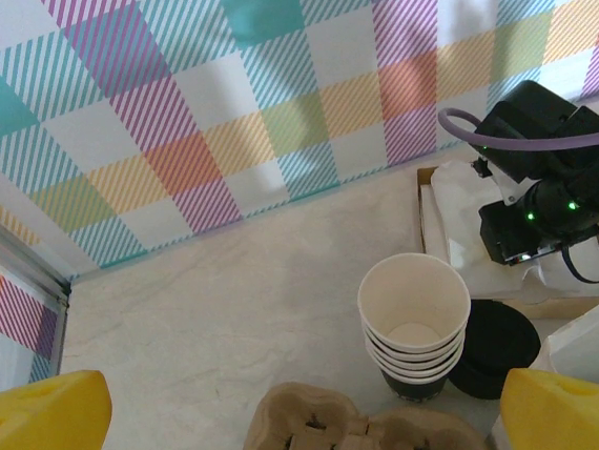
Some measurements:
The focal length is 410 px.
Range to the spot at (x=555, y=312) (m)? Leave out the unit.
0.455

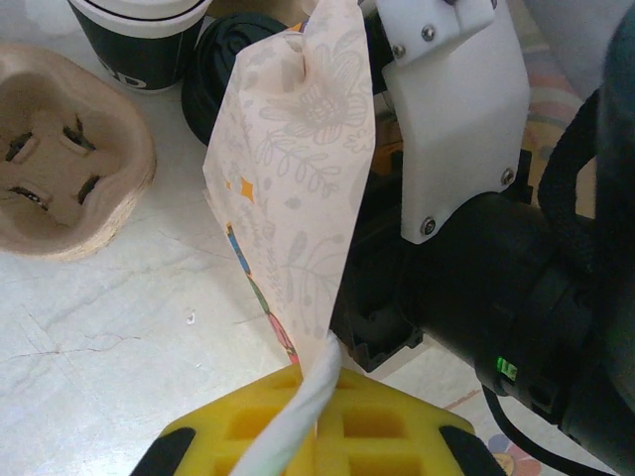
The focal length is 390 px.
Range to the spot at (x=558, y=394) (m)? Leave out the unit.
0.099

